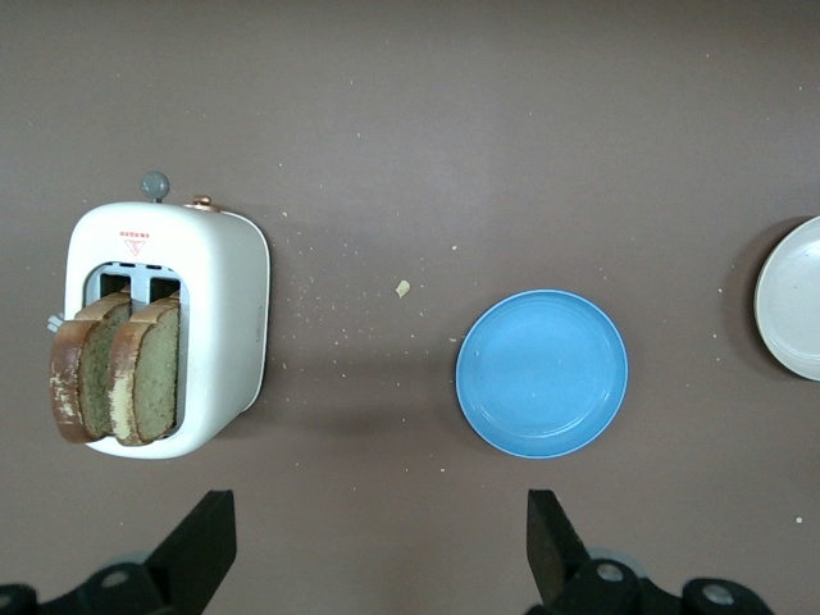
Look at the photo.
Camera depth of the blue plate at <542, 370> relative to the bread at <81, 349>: farther.
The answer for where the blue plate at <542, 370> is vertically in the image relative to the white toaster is down.
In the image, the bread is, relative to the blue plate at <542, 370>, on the left.
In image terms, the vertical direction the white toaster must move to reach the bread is down.
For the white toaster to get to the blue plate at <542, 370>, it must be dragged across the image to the right.
